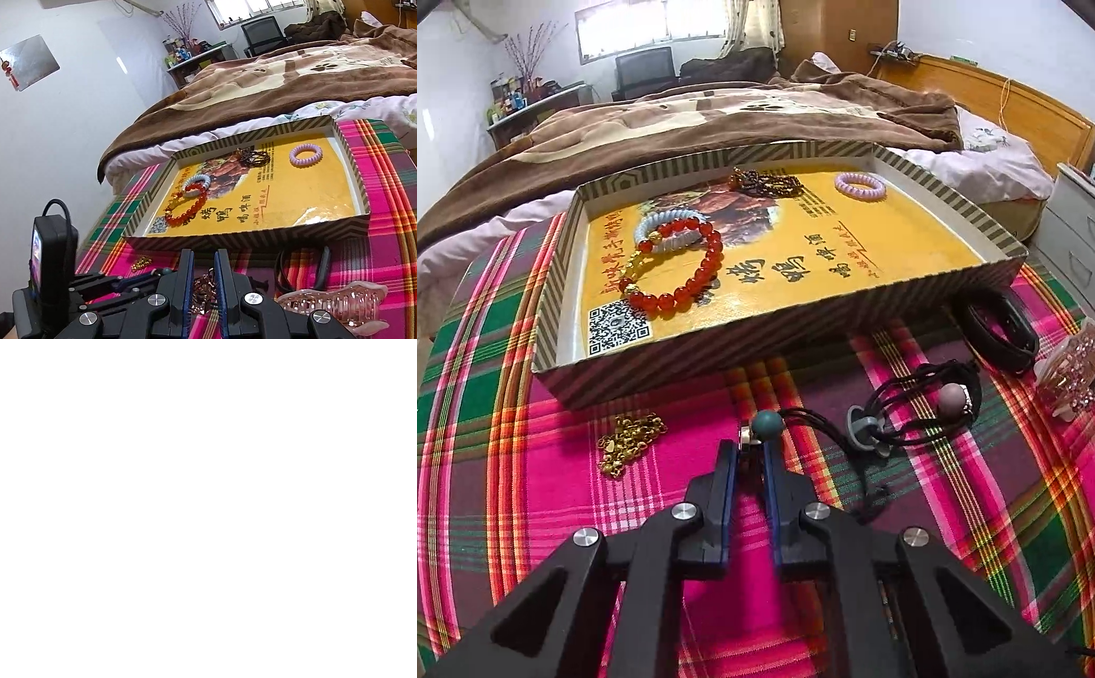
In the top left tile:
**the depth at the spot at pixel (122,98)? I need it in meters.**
That's 1.825m.

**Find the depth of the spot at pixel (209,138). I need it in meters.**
That's 0.698m.

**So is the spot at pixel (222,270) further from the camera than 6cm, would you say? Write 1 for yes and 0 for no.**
1

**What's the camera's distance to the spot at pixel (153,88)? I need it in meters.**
The camera is 2.223m from the spot at pixel (153,88).

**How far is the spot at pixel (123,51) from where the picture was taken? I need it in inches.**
It's roughly 75.4in from the lens.

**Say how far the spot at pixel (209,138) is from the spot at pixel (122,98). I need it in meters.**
It's about 1.471m.

